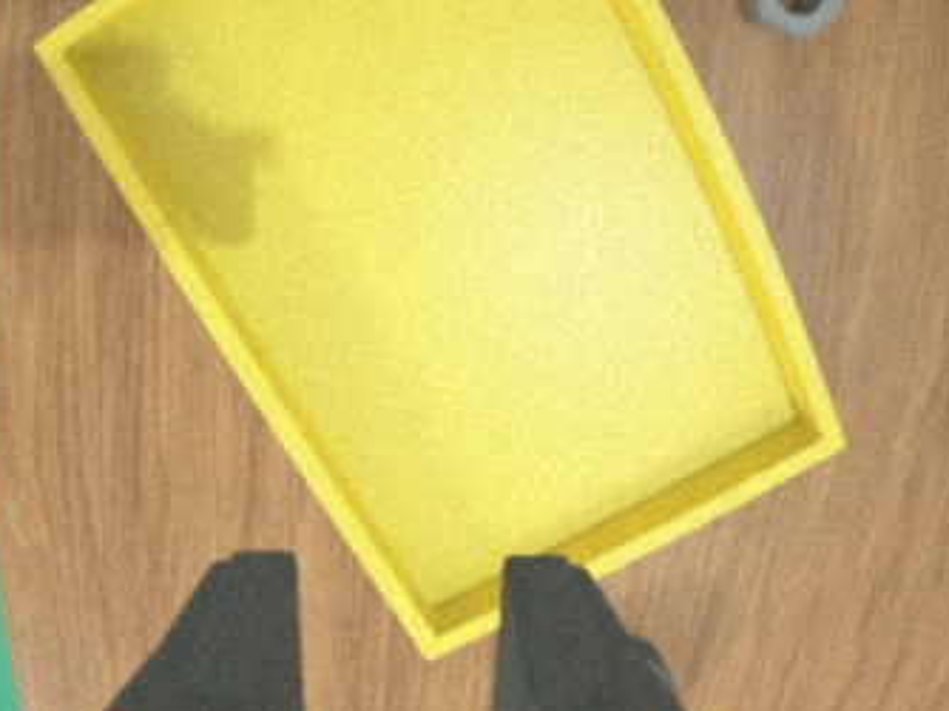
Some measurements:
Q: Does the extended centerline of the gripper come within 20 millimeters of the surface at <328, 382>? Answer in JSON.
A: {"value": false}
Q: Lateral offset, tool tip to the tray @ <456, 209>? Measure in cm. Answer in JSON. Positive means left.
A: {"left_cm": -1.8}
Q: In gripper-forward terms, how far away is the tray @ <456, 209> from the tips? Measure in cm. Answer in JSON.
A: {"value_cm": 22.6}
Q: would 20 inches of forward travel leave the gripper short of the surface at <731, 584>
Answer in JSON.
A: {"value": false}
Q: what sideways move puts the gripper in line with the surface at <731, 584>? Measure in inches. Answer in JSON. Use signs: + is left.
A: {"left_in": -5.5}
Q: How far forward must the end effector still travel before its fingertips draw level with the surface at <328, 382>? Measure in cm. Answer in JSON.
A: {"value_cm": 22.6}
